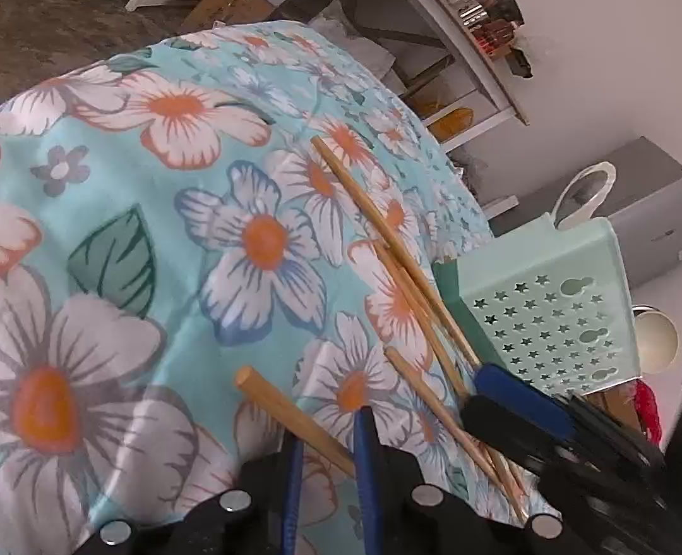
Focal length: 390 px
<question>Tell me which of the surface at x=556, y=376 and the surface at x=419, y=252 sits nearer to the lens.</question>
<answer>the surface at x=419, y=252</answer>
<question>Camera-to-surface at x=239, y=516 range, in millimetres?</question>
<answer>64 millimeters</answer>
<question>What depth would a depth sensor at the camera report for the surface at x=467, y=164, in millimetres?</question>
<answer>2119 millimeters</answer>
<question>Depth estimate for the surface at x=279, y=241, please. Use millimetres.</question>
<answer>132 millimeters</answer>
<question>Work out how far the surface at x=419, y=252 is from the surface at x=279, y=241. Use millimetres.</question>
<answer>118 millimeters</answer>
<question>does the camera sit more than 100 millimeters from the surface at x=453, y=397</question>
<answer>yes</answer>
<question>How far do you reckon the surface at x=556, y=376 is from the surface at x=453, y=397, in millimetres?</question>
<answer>151 millimeters</answer>
